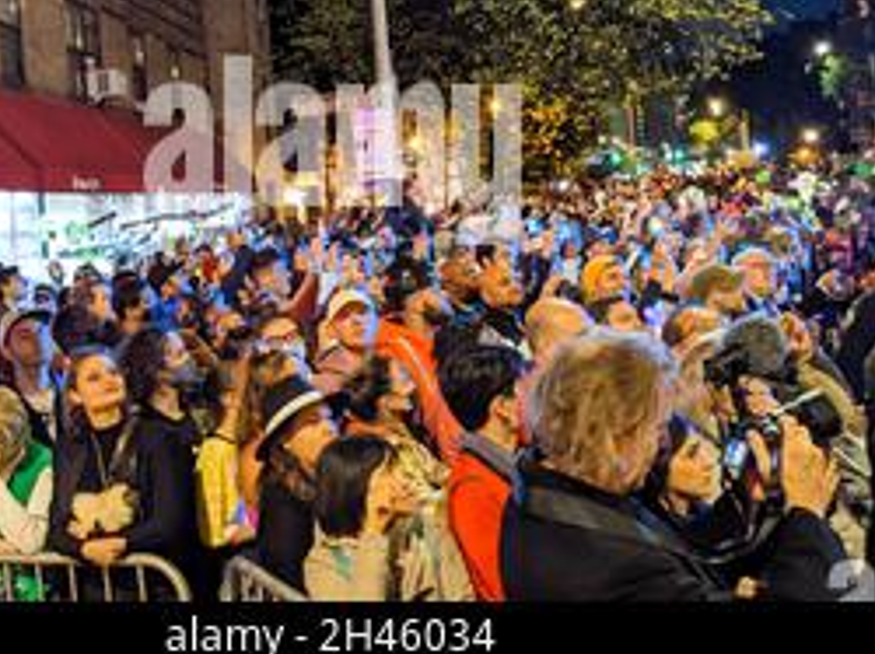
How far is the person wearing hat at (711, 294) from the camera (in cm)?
664.1
